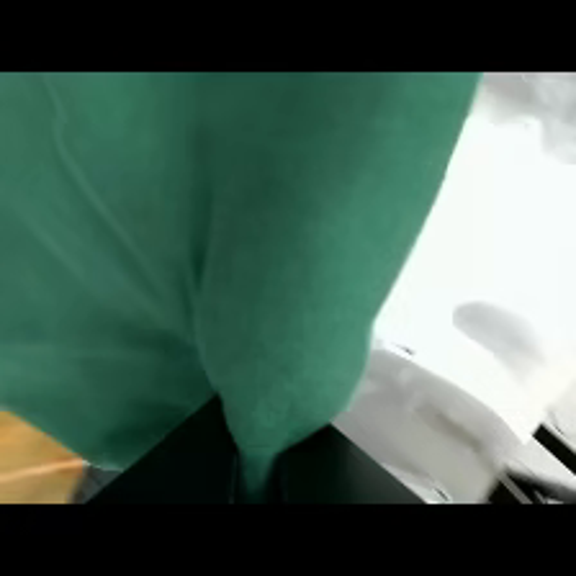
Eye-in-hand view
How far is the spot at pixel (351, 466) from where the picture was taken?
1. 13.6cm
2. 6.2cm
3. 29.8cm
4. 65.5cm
1
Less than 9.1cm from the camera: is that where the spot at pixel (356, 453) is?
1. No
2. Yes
1
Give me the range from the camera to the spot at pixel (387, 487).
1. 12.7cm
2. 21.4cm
1
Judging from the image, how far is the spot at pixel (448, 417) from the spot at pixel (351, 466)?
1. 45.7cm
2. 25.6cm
1
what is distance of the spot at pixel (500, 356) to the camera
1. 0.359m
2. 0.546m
2
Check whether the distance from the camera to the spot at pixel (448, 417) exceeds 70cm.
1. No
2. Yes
1
